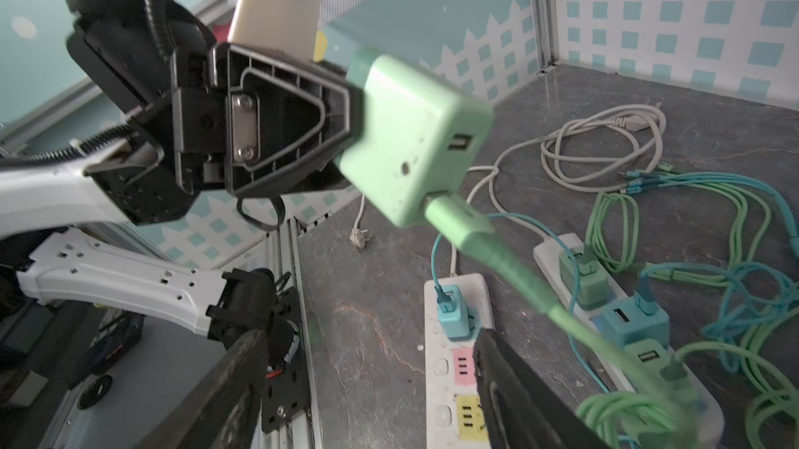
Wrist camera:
Question: Trimming the picture strip by strip from its bottom, does the white power strip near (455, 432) survive longer than the plug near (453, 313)? Answer in JSON.
Answer: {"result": "no"}

Question: Would shifting the gripper to the left, as the camera sees it, shrink its sideways misalignment with the plug? Answer in JSON.
Answer: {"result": "no"}

